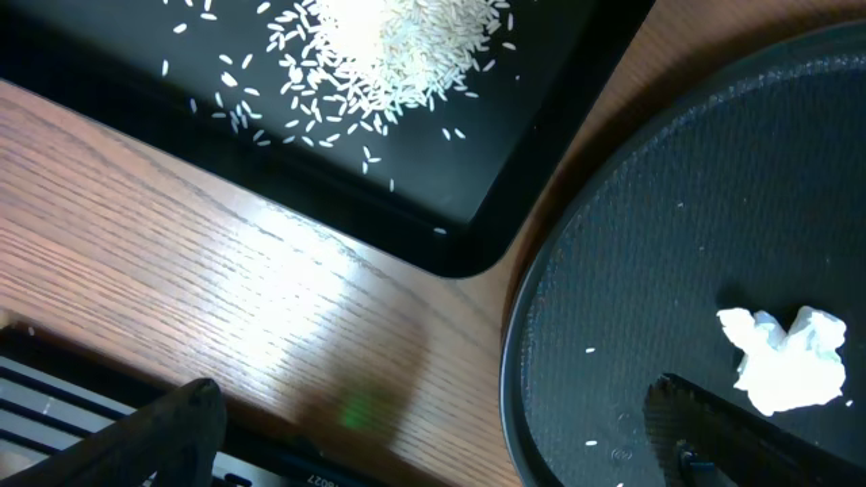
Prompt: Seen from the wrist camera, if a straight sideways move brings the gripper against the tissue seen at (792, 367), which side of the tissue seen at (792, 367), right or left, stays untouched?
Response: Right.

Prompt: Moving sideways, through which edge could the shallow black tray seen at (85, 49) leave the frame only after the longer trip: right or left?
Response: Right.

